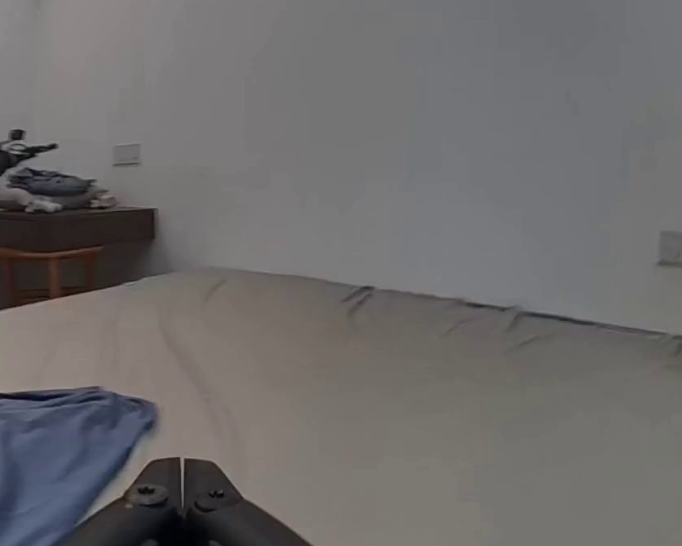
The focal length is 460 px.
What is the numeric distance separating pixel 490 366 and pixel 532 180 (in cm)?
69.8

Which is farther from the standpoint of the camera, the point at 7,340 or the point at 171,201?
the point at 171,201

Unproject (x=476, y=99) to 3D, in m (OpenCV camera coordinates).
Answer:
(0.457, -0.531, 1.397)

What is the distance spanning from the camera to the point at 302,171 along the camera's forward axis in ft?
5.33

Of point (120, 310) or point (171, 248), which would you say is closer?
point (120, 310)

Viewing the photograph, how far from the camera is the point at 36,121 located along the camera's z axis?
205.5cm

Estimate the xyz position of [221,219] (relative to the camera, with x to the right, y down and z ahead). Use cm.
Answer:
(-46.9, -21.3, 177.0)

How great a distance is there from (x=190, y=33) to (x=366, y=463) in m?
1.78

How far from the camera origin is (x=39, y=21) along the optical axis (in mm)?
1956

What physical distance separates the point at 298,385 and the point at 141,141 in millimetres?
1541

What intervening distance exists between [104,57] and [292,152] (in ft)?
3.70

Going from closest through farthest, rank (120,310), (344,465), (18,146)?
(344,465) → (120,310) → (18,146)

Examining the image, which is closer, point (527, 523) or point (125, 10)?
point (527, 523)

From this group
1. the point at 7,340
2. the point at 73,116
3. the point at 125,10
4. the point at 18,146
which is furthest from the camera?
the point at 73,116

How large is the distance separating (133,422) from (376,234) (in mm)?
1130

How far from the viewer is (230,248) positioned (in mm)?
1775

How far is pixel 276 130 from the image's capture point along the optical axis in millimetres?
1635

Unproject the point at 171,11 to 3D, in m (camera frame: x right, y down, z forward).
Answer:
(-0.659, -1.148, 1.691)

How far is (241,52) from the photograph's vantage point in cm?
162.4

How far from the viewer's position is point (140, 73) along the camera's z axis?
1792 mm

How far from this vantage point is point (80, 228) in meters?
1.50

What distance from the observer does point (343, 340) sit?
1.04 meters

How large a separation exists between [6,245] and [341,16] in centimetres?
153.9
